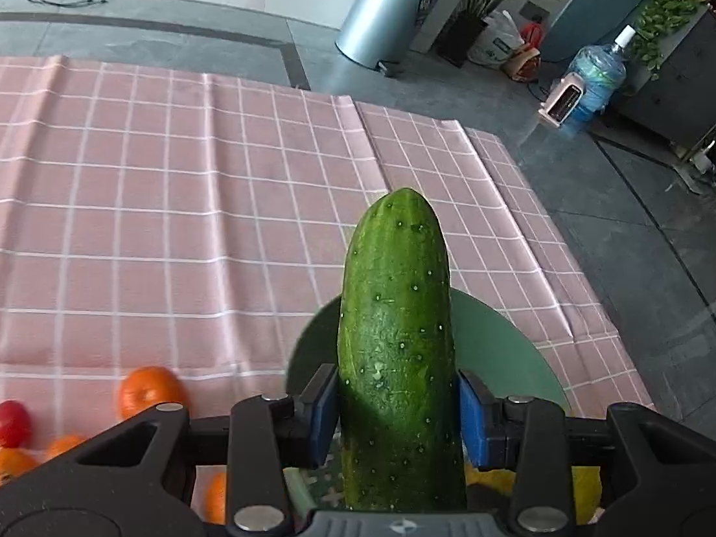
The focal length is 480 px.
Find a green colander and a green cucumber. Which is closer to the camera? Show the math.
Green colander: pixel (503, 348), depth ≈ 32.3 cm
Green cucumber: pixel (396, 348), depth ≈ 13.4 cm
Comparison: 13.4 < 32.3
Closer to the camera: green cucumber
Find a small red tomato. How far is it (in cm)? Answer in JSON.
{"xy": [9, 421], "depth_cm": 17.9}
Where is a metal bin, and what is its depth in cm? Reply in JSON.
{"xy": [390, 5], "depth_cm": 138.8}
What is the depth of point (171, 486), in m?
0.071
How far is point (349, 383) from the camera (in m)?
0.134
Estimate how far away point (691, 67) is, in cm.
231.8
